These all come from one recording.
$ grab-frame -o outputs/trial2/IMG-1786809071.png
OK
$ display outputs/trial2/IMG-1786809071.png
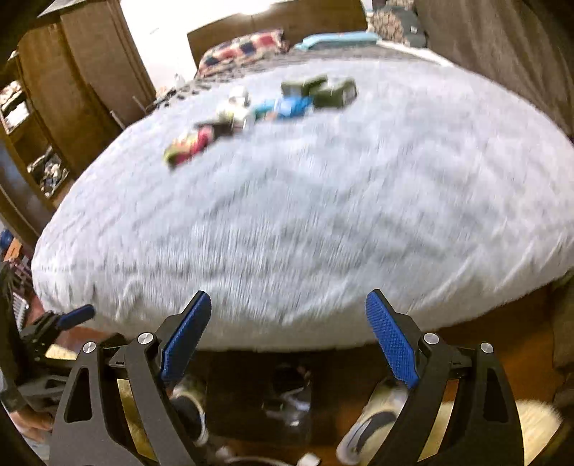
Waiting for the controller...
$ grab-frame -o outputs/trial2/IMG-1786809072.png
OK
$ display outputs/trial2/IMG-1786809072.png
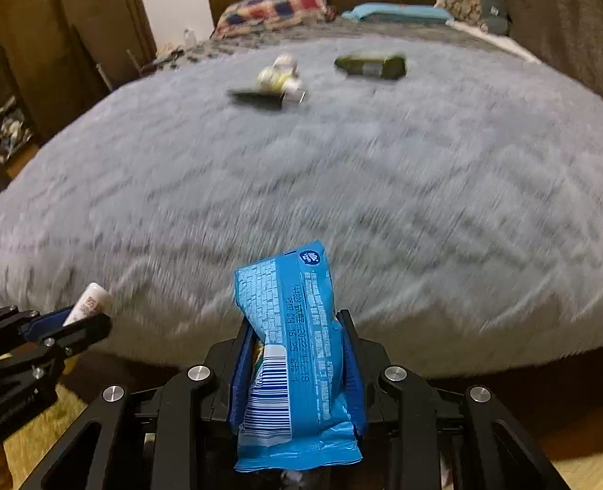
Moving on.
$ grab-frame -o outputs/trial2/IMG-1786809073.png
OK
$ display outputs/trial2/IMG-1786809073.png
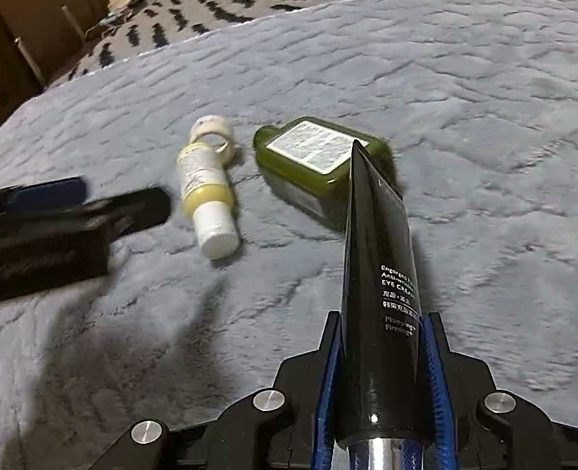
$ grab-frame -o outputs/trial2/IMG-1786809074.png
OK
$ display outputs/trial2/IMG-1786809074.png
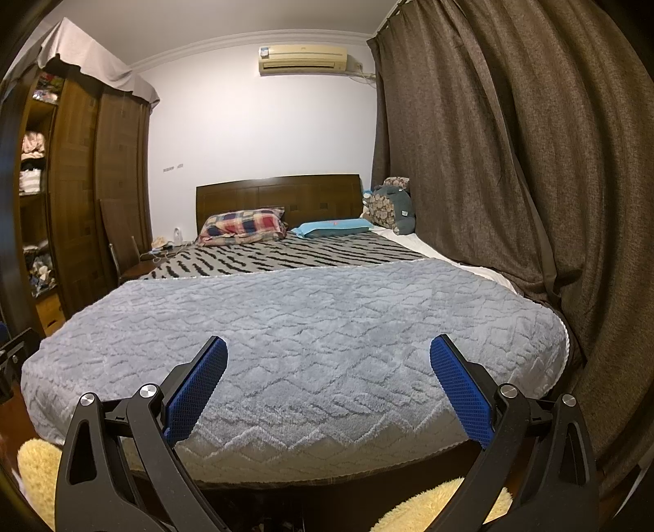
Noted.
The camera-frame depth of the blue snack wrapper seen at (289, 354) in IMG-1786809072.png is 8.5 centimetres.
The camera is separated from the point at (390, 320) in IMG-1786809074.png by 54.6 centimetres.
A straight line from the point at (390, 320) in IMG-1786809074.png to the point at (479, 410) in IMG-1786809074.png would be 49.2 centimetres long.
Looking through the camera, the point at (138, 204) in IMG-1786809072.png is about 20.7 centimetres away.
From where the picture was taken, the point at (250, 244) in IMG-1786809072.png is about 17.4 centimetres away.
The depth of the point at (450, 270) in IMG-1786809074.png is 85.8 centimetres.
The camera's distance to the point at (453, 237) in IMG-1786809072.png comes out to 15.1 centimetres.
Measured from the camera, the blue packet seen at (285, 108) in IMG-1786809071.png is 23.5 centimetres away.
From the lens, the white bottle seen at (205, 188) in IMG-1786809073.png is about 23.2 centimetres away.
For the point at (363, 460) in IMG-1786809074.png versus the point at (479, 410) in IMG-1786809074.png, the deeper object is the point at (363, 460) in IMG-1786809074.png.
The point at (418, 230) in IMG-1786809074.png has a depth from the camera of 152.2 centimetres.
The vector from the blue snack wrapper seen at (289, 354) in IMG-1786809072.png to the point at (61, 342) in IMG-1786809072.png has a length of 13.7 centimetres.
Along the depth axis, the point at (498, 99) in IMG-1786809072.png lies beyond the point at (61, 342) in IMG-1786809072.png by 14.5 centimetres.
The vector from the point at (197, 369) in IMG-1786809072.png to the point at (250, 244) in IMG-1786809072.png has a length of 10.7 centimetres.
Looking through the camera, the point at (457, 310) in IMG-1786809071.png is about 14.0 centimetres away.
